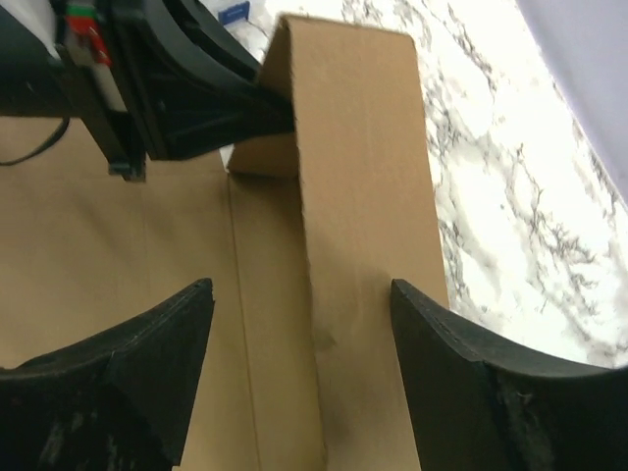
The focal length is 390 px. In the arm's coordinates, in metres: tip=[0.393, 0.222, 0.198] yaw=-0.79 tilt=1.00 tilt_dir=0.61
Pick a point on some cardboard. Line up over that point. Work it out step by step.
Cardboard: pixel (321, 215)
Where the gripper would land: (301, 288)
Offset right in the picture ≈ 0.006 m
Offset up in the picture ≈ 0.028 m
Picture right, in the arm's axes = (cos(yaw), sin(yaw)) = (cos(-0.79), sin(-0.79)) = (0.704, -0.710)
Picture up, in the arm's axes = (-sin(yaw), cos(yaw)) = (0.710, 0.704)
Move = offset right × picture right + offset up × picture up = 0.006 × (0.704, -0.710) + 0.028 × (0.710, 0.704) = (0.024, 0.015) m
New position = tip + move = (0.393, 0.222) + (0.024, 0.015) = (0.417, 0.237) m
Length of the move = √(0.024² + 0.015²) = 0.028 m
Already lined up (within 0.02 m)? 0.028 ≥ 0.02, so no
